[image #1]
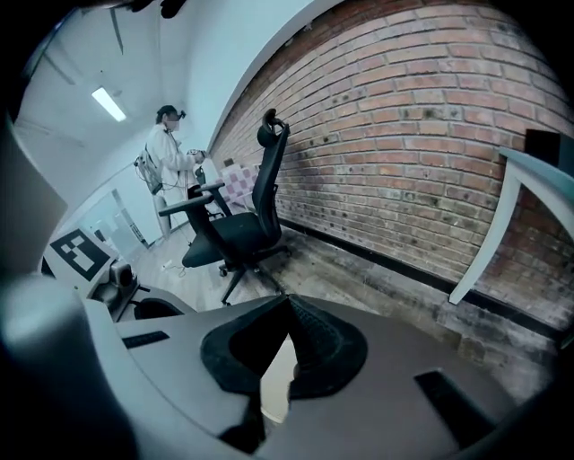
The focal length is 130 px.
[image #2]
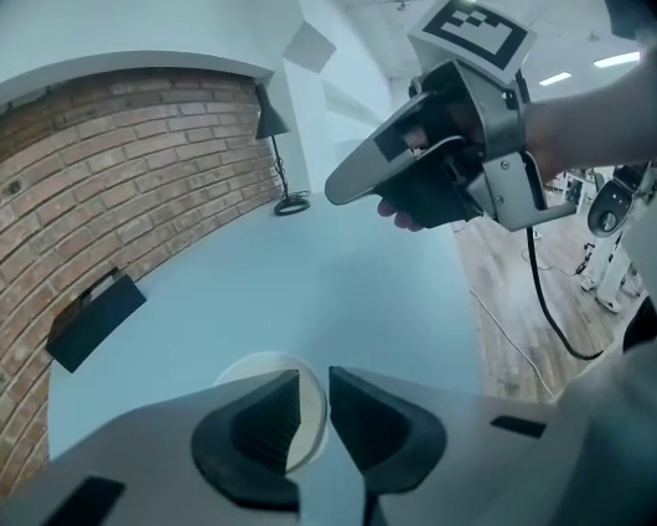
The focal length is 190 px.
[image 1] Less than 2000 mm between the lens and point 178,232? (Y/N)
N.
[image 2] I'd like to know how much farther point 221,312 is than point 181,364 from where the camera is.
82 mm.
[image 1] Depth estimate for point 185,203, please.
442 mm.
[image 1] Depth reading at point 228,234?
775 mm.
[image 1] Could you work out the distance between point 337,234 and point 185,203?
962 mm.
